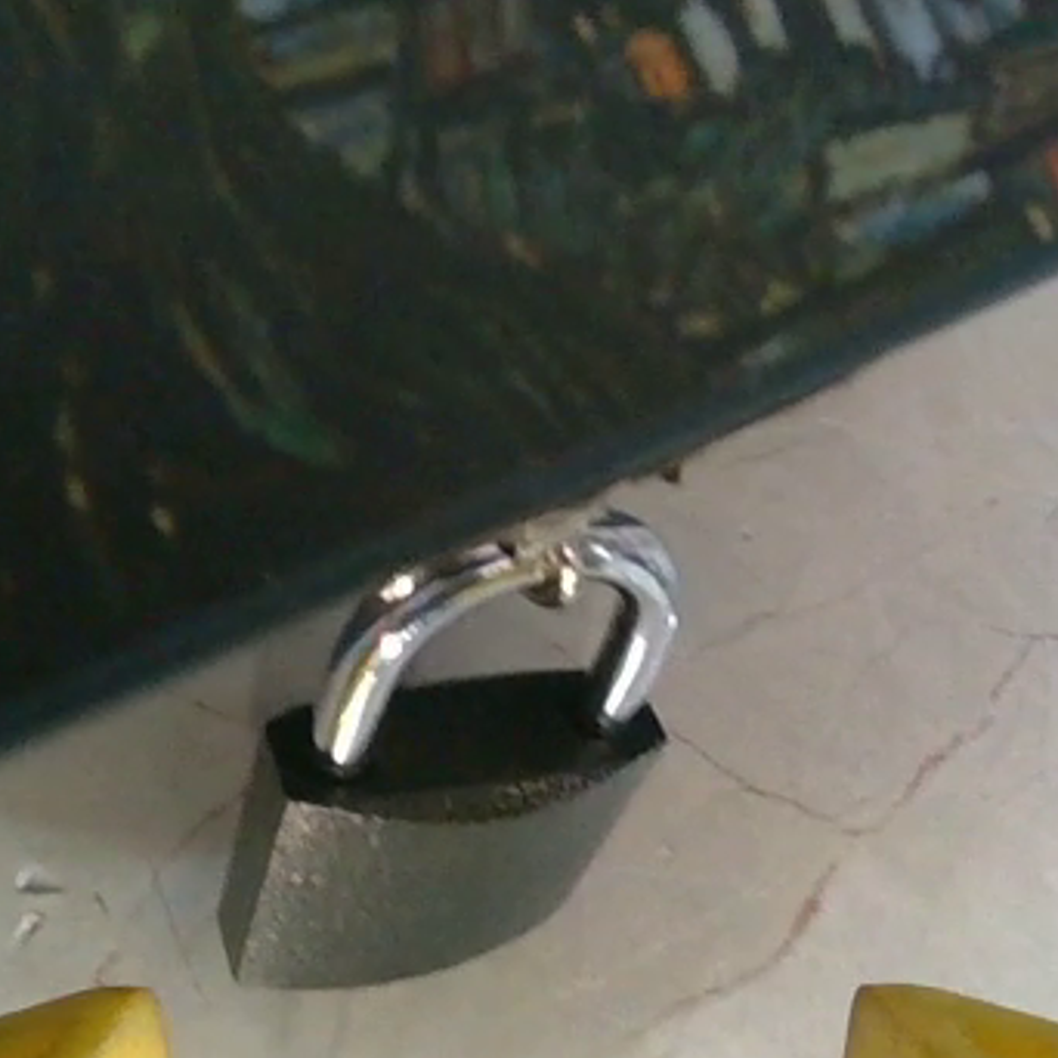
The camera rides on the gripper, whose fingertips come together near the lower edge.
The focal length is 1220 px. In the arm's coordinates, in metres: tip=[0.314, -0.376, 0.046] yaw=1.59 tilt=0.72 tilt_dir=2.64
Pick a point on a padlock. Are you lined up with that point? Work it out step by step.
Padlock: at (431, 839)
Going straight down, the gripper lands at: (405, 1004)
Offset right in the picture ≈ -0.008 m (measured in the arm's xy plane; from this camera angle, the point appears right of the landing spot)
Offset up in the picture ≈ 0.016 m
Picture right, in the arm's axes = (cos(yaw), sin(yaw)) = (cos(1.59), sin(1.59)) = (-0.019, 1.000)
Picture up, in the arm's axes = (-sin(yaw), cos(yaw)) = (-1.000, -0.019)
Move = offset right × picture right + offset up × picture up = -0.008 × (-0.019, 1.000) + 0.016 × (-1.000, -0.019) = (-0.016, -0.008) m
Target = tip + move = (0.314, -0.376) + (-0.016, -0.008) = (0.298, -0.384) m
Distance to move = √((-0.016)² + (-0.008)²) = 0.018 m
Lined up (within 0.02 m)? 0.018 < 0.02, so yes
